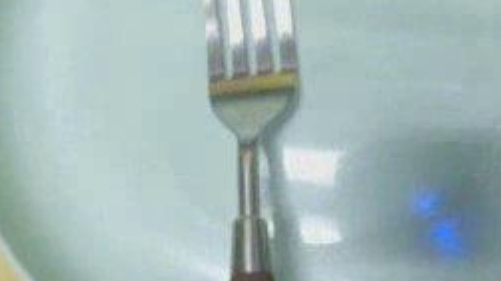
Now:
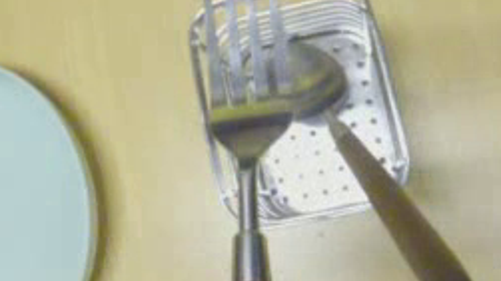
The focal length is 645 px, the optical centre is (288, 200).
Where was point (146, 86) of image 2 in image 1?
out of view
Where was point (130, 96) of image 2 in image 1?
out of view
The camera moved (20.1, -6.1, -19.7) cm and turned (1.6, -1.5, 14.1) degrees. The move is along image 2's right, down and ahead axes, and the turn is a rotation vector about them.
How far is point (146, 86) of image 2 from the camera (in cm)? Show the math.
Match in image 1: out of view, so can't triangulate
Depth by eye ≈ 35.2 cm
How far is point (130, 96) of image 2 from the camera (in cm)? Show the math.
Match in image 1: out of view, so can't triangulate
Depth by eye ≈ 35.3 cm
